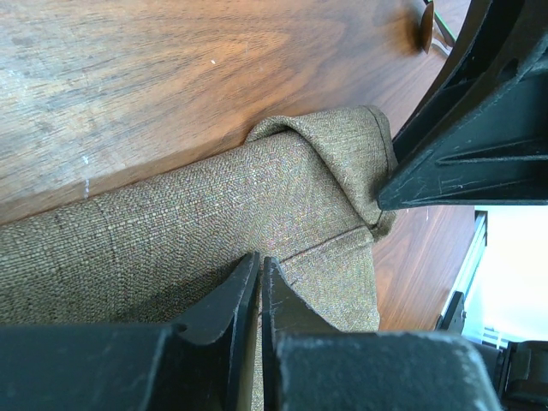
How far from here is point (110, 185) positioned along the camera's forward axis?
0.106m

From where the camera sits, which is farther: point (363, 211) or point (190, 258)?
point (363, 211)

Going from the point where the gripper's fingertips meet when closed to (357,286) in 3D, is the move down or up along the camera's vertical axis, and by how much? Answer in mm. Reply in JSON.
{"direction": "down", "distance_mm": 26}

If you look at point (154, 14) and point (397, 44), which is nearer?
point (154, 14)

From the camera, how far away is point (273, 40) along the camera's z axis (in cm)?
15.6

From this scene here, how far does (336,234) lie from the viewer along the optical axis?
0.616ft

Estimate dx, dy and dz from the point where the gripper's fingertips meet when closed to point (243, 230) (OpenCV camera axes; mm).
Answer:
(-7, -15, -7)

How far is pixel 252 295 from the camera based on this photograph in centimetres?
9.7

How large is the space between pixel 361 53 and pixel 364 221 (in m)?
0.112

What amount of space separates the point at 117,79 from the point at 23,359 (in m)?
0.095

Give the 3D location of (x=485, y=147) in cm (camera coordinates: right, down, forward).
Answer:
(9.4, -2.8, 15.2)

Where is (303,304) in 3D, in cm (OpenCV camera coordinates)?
(0.7, 2.6, 9.1)

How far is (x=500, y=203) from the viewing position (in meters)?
0.157

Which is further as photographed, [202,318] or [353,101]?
[353,101]

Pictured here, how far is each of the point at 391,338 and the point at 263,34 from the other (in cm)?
14.9

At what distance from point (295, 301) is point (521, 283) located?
708mm

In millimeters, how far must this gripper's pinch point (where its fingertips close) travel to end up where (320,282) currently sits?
51

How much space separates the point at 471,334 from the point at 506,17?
0.594 m

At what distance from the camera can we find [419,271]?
1.168 feet

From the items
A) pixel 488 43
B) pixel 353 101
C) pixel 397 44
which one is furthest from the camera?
pixel 397 44

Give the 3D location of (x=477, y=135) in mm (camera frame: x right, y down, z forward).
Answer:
(89, -33, 149)

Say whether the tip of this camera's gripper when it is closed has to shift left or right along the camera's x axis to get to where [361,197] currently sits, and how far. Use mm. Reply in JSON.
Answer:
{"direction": "right", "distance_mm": 52}

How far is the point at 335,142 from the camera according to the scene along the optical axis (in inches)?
6.19

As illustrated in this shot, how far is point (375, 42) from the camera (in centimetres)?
23.2

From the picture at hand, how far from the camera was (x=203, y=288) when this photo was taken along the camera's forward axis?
129 millimetres

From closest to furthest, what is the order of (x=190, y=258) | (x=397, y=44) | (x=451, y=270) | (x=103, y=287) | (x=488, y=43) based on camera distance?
(x=103, y=287), (x=190, y=258), (x=488, y=43), (x=397, y=44), (x=451, y=270)
